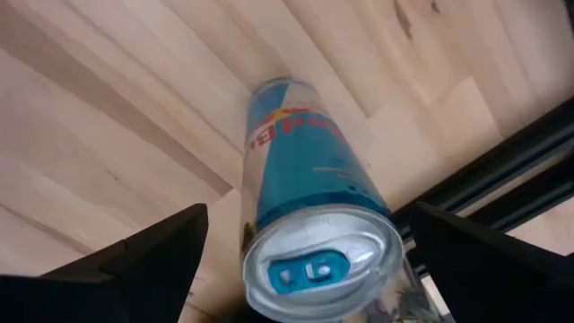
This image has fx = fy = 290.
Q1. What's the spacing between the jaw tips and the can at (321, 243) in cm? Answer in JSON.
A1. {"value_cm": 2.3}

